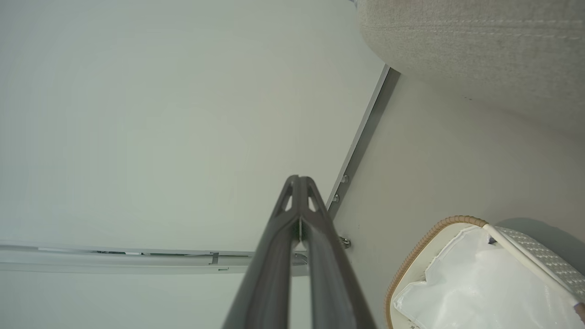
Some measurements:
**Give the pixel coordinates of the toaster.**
I'd need a view that shows the toaster, and this one doesn't.

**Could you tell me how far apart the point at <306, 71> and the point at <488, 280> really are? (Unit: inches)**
22.9 inches.

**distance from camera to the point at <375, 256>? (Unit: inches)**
25.8 inches.

